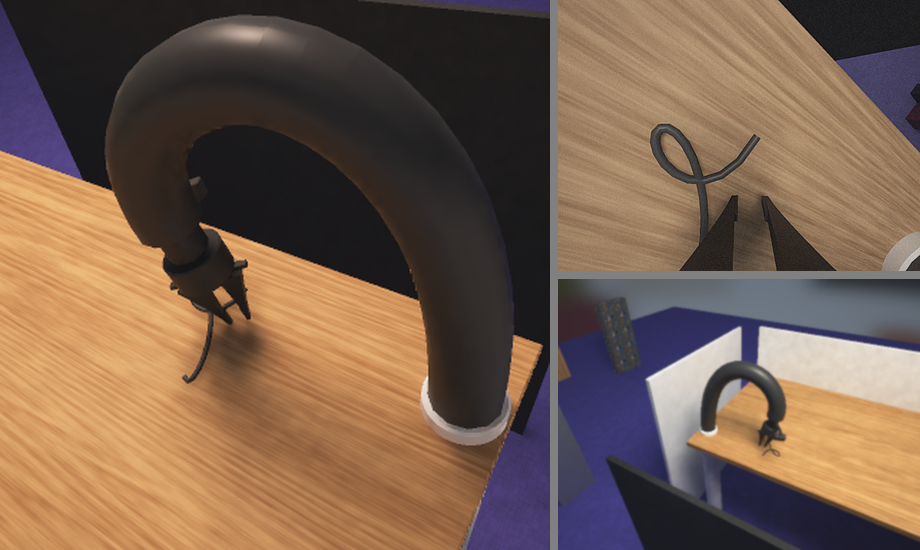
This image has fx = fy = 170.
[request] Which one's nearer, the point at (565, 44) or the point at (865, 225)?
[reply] point at (565, 44)
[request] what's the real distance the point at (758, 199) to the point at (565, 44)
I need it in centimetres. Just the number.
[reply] 17.1
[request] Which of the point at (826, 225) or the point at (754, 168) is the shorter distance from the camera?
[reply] point at (754, 168)
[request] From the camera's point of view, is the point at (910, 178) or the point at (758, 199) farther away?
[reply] point at (910, 178)
